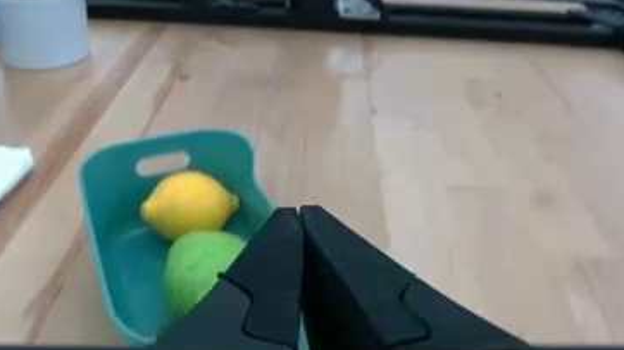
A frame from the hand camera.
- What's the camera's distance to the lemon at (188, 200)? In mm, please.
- It's about 323 millimetres away.
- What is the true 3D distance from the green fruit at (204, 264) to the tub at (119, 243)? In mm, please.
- The distance is about 89 millimetres.
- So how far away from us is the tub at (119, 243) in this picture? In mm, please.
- Looks like 342 millimetres.
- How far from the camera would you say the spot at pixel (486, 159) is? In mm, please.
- It's 465 millimetres away.
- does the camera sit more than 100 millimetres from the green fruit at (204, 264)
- Yes
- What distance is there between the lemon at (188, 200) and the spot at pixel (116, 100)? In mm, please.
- Close to 227 millimetres.
